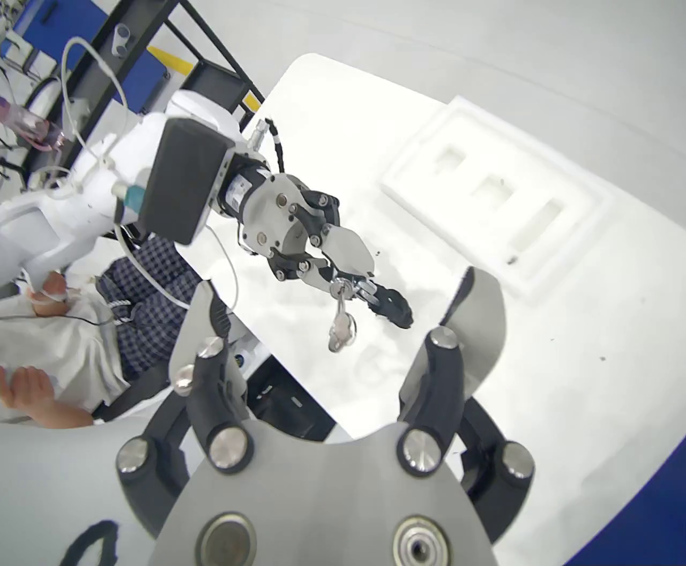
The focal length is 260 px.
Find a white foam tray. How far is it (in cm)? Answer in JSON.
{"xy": [513, 205], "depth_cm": 39.6}
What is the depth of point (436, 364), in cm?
7.9
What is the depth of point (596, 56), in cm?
89.9
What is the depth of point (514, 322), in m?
0.400
